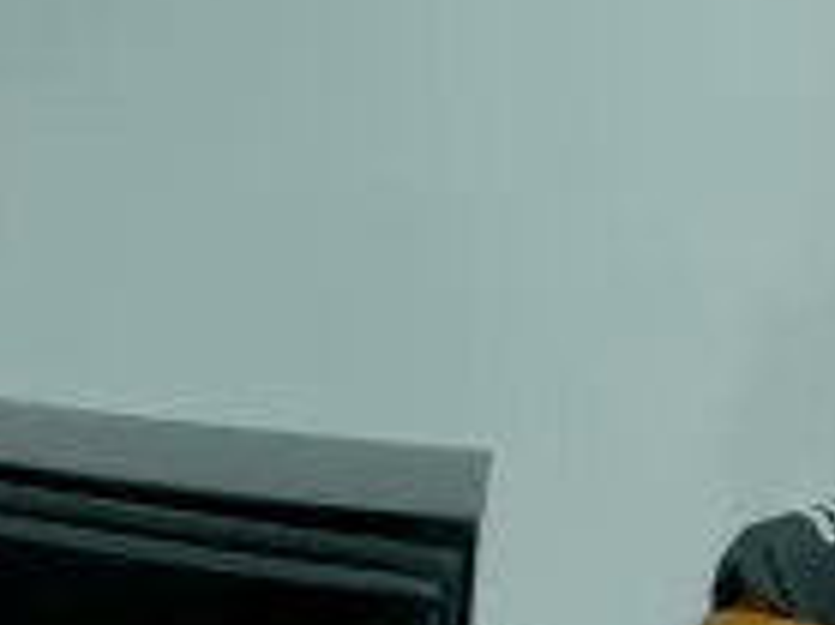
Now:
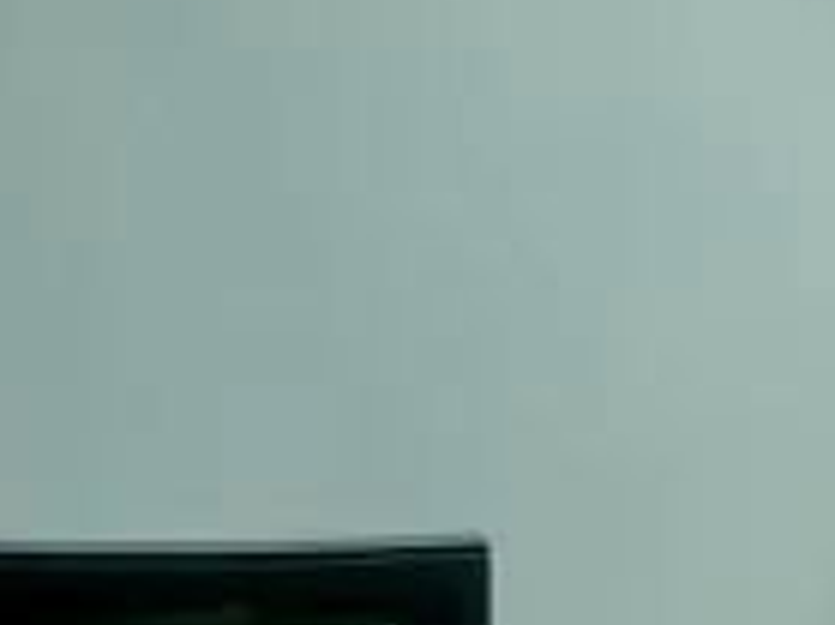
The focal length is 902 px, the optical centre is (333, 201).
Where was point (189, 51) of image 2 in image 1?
out of view
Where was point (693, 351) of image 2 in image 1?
[594, 180]
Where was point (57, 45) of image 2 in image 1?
out of view
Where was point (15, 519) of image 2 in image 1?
out of view
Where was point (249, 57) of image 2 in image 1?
out of view
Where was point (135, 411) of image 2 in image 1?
out of view
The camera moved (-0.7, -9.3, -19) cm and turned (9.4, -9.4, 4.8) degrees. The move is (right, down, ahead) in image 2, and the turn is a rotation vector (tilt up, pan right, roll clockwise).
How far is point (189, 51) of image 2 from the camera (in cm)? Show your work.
In image 1: out of view, so can't triangulate
Estimated depth ≈ 94.6 cm
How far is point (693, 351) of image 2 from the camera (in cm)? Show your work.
In image 1: (594, 180)
Lens distortion: too large to triangulate
Estimated depth ≈ 114.8 cm
